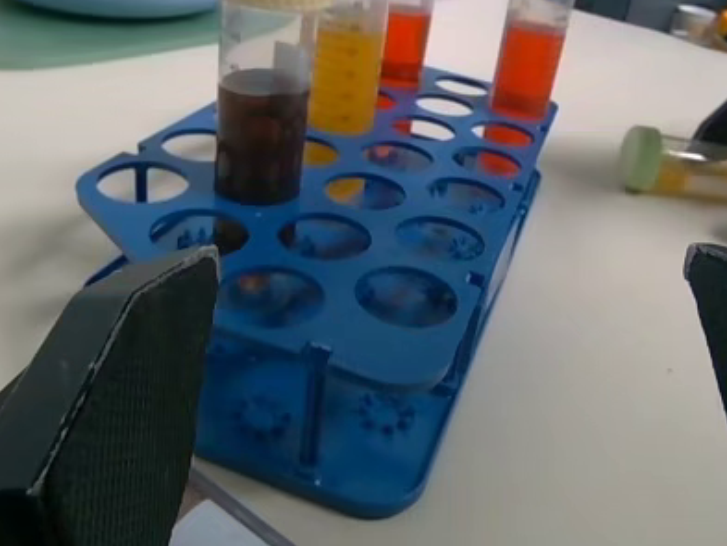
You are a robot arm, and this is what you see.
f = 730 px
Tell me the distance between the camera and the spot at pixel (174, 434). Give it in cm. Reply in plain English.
About 8.7 cm.
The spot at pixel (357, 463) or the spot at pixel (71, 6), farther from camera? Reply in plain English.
It's the spot at pixel (71, 6).
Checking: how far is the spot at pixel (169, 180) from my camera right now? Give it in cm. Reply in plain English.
It's about 27.2 cm away.
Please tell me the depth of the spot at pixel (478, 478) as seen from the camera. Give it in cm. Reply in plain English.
The spot at pixel (478, 478) sits about 21.0 cm away.
